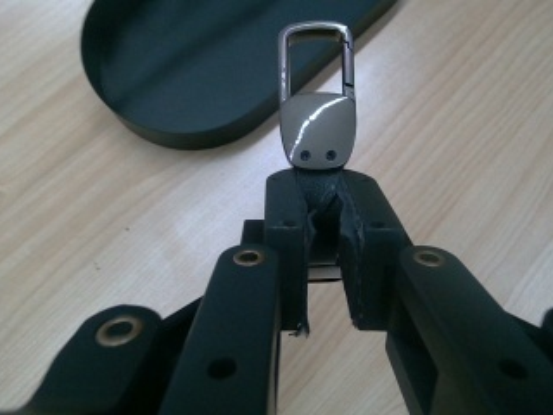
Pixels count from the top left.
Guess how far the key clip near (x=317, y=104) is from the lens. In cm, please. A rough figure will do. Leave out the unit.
12
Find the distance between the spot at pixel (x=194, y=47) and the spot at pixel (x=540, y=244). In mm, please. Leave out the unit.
298
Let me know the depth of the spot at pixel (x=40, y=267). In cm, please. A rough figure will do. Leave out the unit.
26
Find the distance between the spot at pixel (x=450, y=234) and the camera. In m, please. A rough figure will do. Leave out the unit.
0.26
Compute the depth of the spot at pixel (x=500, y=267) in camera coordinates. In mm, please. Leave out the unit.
253
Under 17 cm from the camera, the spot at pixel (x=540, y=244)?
no
